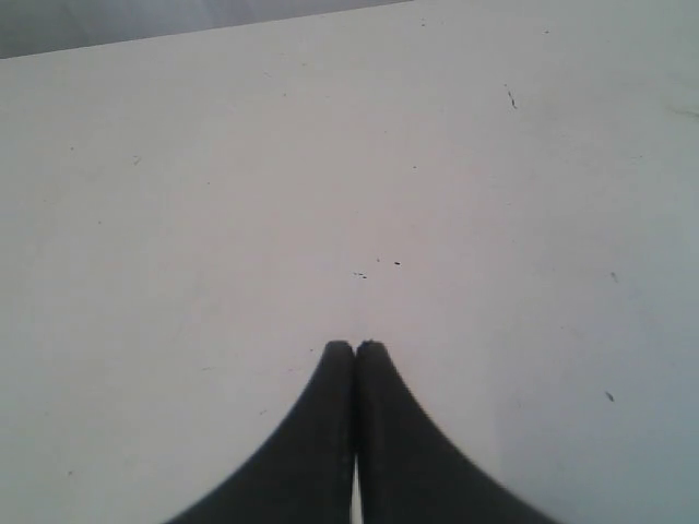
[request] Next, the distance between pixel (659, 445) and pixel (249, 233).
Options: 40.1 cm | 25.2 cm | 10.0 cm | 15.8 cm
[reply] 25.2 cm
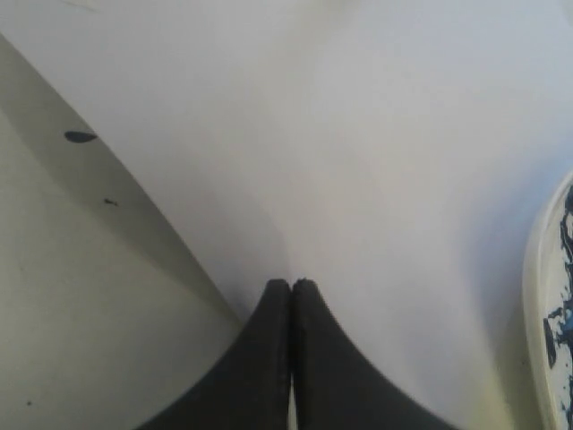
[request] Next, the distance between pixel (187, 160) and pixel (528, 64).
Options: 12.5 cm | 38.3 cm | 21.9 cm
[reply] 21.9 cm
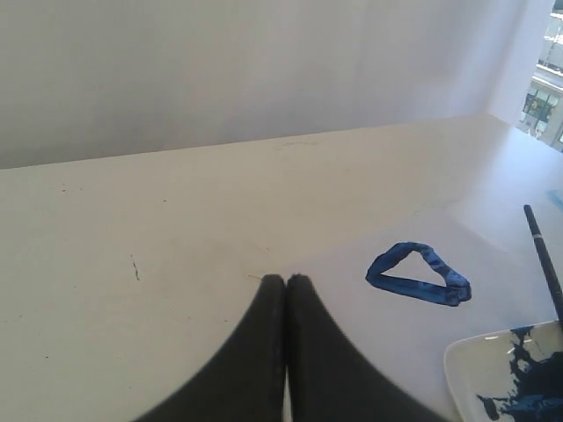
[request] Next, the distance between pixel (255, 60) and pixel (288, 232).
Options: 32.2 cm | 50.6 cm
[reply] 32.2 cm
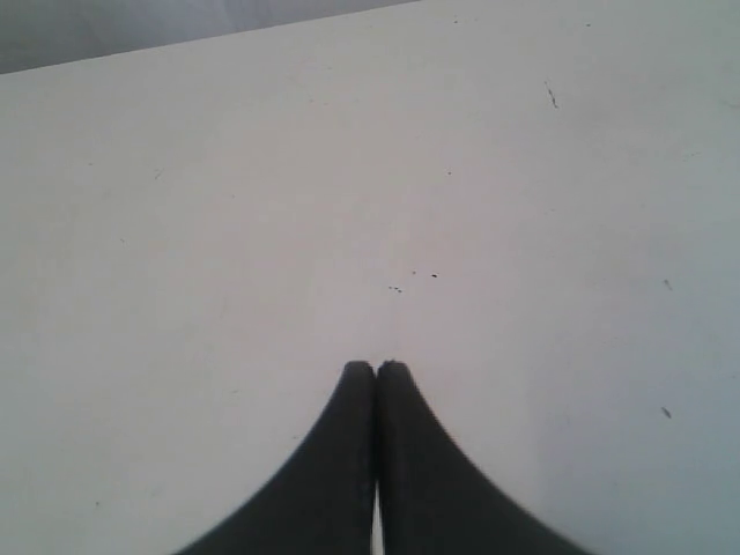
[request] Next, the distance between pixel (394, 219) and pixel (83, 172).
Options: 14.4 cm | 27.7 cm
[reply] 27.7 cm
